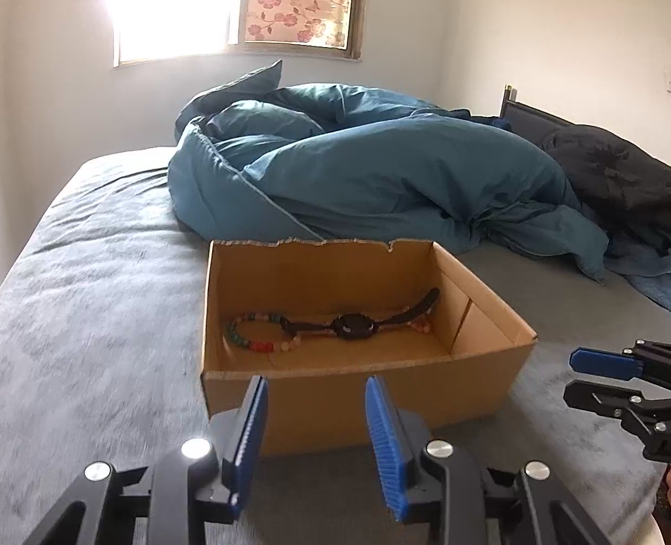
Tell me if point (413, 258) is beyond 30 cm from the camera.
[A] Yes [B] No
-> A
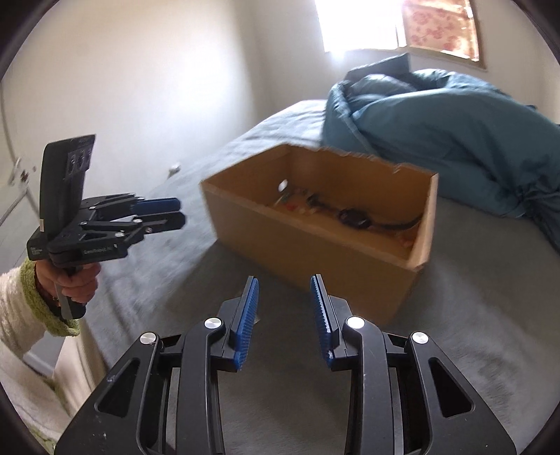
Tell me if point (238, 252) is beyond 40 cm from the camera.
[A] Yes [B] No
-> B
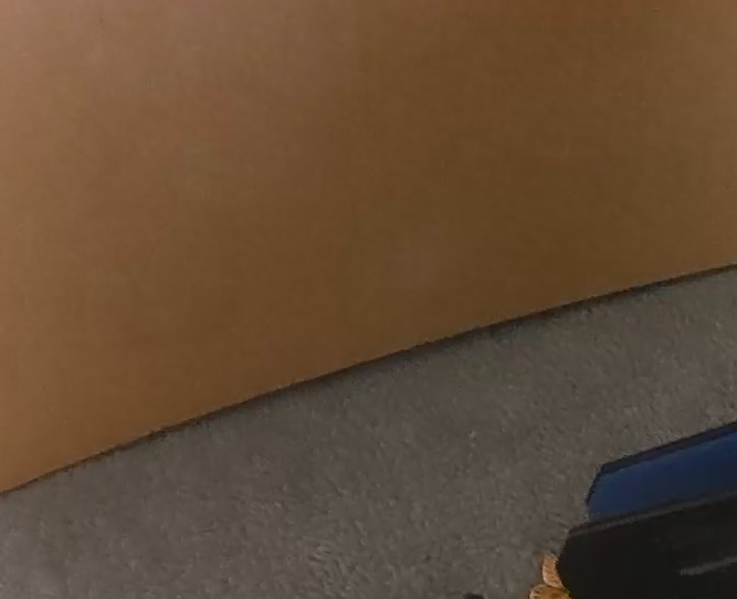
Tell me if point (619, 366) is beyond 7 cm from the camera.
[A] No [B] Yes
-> B
